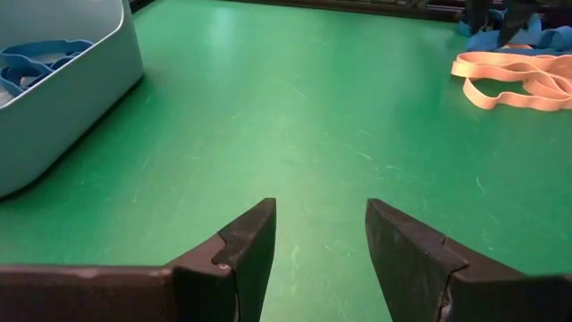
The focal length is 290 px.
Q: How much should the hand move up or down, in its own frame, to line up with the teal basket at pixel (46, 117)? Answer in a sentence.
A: On the wrist cam picture, the teal basket is away from where the fingers aim, vertically, by 8 mm up.
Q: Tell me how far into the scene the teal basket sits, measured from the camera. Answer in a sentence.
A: The depth of the teal basket is 253 mm.
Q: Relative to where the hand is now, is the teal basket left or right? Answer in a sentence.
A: To center on the teal basket, the arm must translate left.
